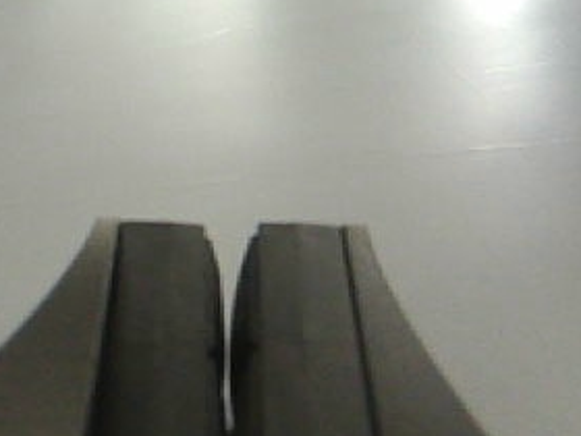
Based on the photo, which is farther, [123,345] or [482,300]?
[482,300]

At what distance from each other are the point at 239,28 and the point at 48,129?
1.754 feet

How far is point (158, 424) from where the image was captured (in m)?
0.091

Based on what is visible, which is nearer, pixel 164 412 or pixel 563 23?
pixel 164 412

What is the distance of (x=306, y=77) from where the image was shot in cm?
214.2

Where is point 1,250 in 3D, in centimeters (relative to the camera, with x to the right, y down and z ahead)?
(-50.5, 5.8, 178.5)

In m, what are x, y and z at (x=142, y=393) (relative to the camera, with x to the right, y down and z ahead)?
(-0.013, 0.016, 0.094)

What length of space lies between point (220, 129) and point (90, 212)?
12.89 inches

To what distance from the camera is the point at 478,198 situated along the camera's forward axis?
176.8 centimetres

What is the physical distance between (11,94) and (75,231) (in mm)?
563

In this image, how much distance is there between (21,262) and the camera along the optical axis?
1.754 m

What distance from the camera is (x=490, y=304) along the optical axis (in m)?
1.574

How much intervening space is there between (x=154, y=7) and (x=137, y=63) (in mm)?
282

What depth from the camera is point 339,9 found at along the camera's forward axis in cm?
237.5

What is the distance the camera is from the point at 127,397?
0.307 ft

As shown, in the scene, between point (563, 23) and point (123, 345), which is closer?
point (123, 345)

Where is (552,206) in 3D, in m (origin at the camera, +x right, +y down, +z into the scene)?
(0.424, -0.023, 1.736)

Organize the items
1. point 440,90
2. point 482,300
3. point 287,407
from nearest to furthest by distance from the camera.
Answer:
point 287,407 < point 482,300 < point 440,90

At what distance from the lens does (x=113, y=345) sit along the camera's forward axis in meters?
0.098

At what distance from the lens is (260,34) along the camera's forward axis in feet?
7.608

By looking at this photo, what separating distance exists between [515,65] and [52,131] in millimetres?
950

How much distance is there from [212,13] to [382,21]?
1.359 feet

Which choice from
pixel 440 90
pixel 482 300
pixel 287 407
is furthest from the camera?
pixel 440 90
